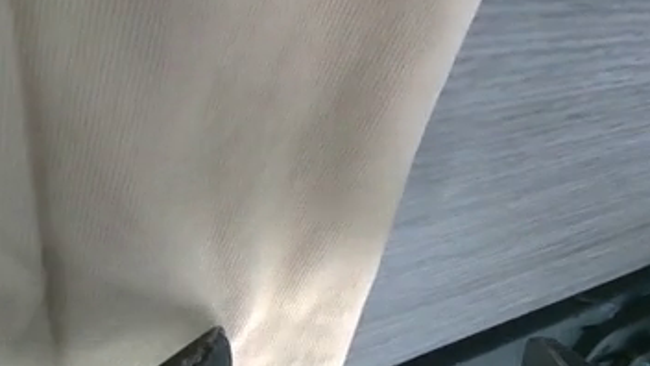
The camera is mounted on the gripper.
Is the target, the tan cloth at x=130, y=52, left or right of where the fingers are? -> Left, judging by the image.
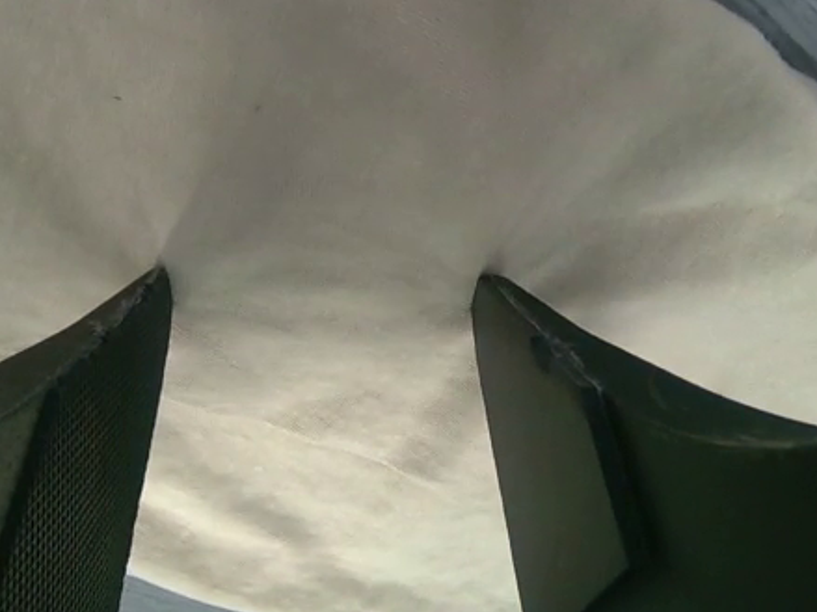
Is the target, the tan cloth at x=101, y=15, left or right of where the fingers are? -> Left, judging by the image.
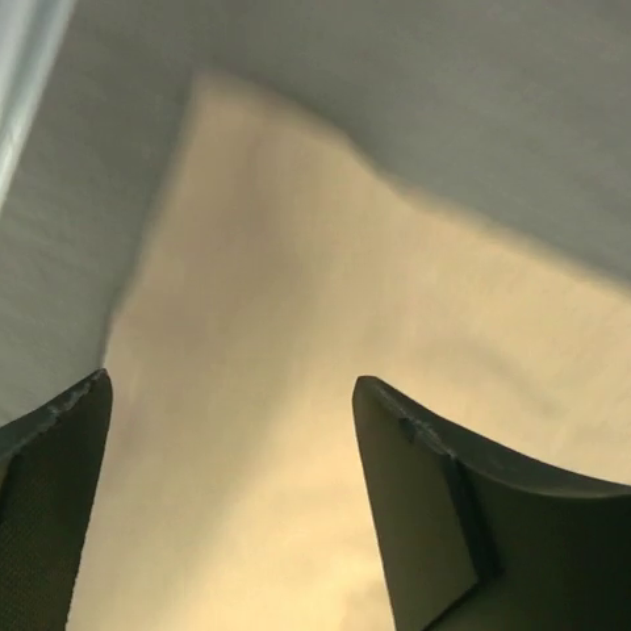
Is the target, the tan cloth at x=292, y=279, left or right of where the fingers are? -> Right, judging by the image.
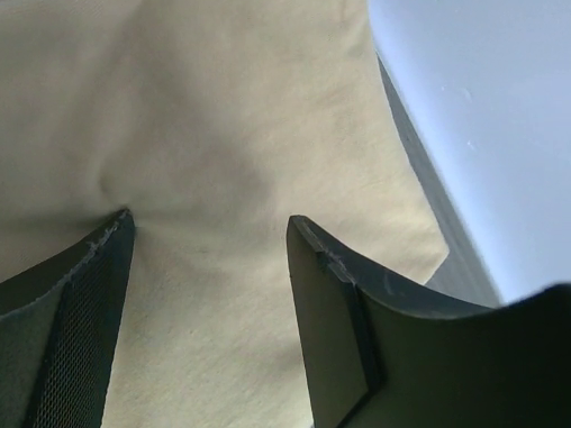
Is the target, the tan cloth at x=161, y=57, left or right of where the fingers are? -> Left, judging by the image.
